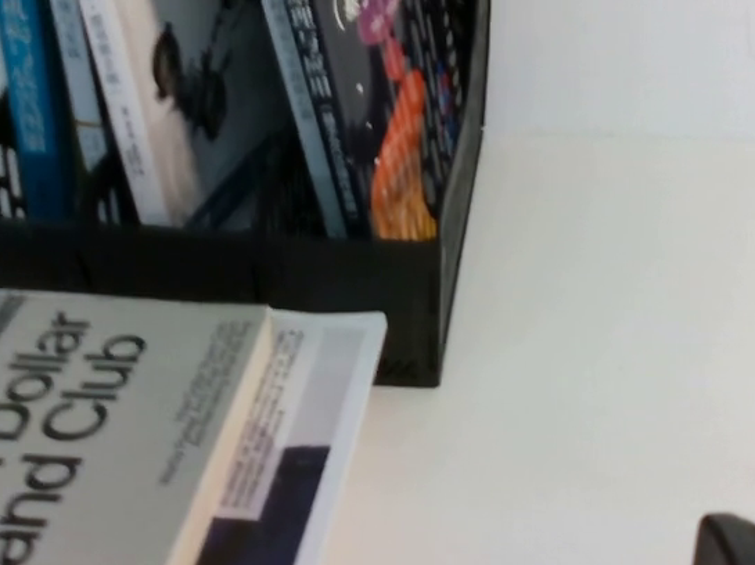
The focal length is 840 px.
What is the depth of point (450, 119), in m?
0.496
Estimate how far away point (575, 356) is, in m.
0.435
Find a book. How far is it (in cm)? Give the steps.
Position in the image: (38, 97)
Opposite edges: (11, 113), (66, 105)
Size in pixels = √((66 − 11)² + (113 − 105)²) = 56 px
Real size ≈ 2.6 cm
Distance from the camera = focal length × real size / size in pixels = 840 × 2.6 / 56 = 39.0 cm
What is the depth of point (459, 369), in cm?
42.8
